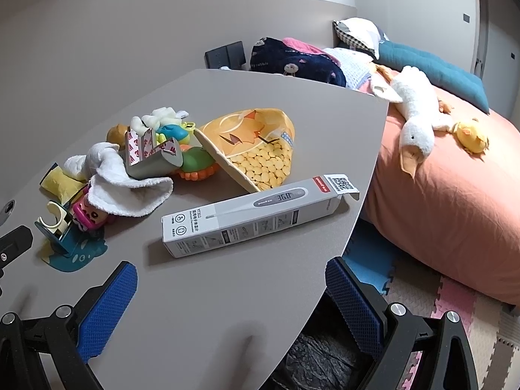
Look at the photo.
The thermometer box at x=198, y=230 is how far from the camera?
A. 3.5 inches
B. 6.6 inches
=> B
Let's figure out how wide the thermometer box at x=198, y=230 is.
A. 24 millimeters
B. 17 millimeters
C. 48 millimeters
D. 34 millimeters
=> D
